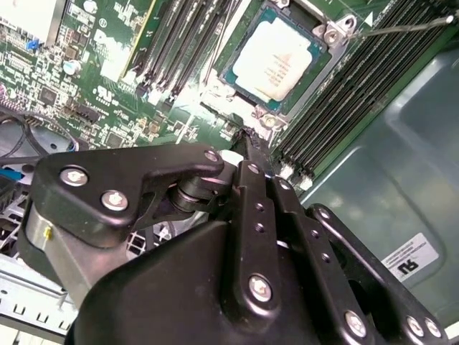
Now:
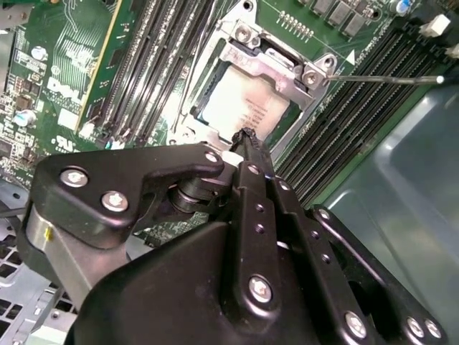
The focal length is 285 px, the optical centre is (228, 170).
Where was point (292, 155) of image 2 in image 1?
[310, 111]
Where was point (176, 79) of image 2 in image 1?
[211, 34]
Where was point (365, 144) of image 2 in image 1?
[377, 103]
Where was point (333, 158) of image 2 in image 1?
[347, 115]
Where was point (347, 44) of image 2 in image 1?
[366, 6]
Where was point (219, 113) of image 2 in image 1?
[248, 67]
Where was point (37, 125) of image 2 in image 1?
[81, 75]
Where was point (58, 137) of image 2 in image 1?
[99, 87]
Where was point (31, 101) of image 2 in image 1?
[78, 52]
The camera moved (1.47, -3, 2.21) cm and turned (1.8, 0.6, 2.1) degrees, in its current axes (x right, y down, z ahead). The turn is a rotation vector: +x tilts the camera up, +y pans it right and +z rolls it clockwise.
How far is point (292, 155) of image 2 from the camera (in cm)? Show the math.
In image 1: (310, 111)
Lens distortion: small
Without the rotation = (310, 111) rotated by (-1.8, -0.6, -2.1) degrees = (304, 118)
Disparity in y = 118 - 155 = -37 px
Pixels from centre = 118 - 170 = -52 px
Depth = (focal length * move down - pixels from centre * move ahead) / disparity = (285 * (-3) - (-52) * 2.21) / (-37) = (-855 - (-114.92)) / (-37) = -740.08 / (-37) = 20.0 cm
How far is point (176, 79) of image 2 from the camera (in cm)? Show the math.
In image 1: (211, 34)
Lens distortion: small
Without the rotation = (211, 34) rotated by (-1.8, -0.6, -2.1) degrees = (204, 45)
Disparity in y = 45 - 79 = -34 px
Pixels from centre = 45 - 170 = -125 px
Depth = (focal length * move down - pixels from centre * move ahead) / disparity = (285 * (-3) - (-125) * 2.21) / (-34) = (-855 - (-276.25)) / (-34) = -578.75 / (-34) = 17.0 cm
